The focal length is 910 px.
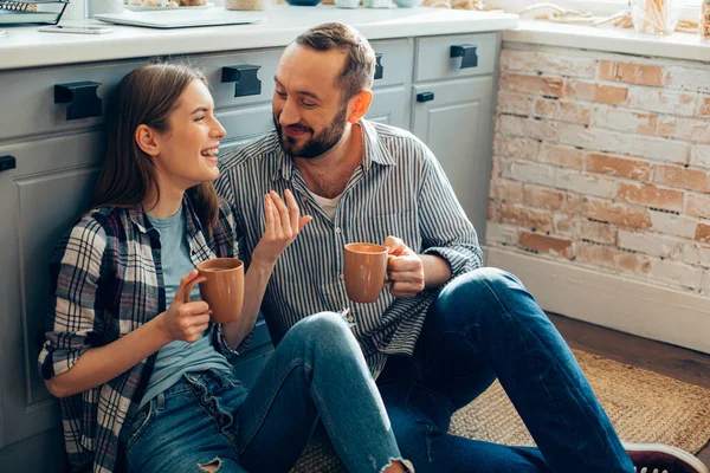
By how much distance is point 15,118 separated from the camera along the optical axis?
1.45 m

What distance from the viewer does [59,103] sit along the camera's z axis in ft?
4.94

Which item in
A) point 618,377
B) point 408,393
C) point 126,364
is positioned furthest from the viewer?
point 618,377

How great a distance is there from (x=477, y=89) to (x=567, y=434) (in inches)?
54.5

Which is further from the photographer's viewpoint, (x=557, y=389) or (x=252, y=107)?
(x=252, y=107)

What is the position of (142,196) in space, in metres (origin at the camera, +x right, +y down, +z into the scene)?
(-0.36, -0.07, 1.53)

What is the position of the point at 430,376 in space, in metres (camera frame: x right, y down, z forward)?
(0.14, 0.27, 1.75)

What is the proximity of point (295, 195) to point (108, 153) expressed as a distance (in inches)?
14.9

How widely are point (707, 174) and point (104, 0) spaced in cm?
158

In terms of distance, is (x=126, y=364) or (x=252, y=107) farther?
(x=252, y=107)

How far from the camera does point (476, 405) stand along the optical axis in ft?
7.22

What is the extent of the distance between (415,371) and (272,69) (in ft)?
2.31

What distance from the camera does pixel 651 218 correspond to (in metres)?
2.54

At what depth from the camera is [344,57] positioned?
1723 mm

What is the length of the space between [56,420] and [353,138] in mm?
777

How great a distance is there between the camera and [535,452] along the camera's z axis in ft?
5.44

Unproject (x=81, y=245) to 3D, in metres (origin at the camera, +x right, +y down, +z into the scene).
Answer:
(-0.43, 0.01, 1.44)

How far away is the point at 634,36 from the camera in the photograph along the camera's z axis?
2527 millimetres

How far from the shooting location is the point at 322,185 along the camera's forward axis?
5.94 feet

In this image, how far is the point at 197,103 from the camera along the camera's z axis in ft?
5.06

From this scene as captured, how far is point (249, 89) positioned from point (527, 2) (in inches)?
61.3

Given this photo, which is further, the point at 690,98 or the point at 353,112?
the point at 690,98

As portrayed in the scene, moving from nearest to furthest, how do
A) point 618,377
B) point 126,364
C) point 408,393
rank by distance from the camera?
point 126,364 < point 408,393 < point 618,377
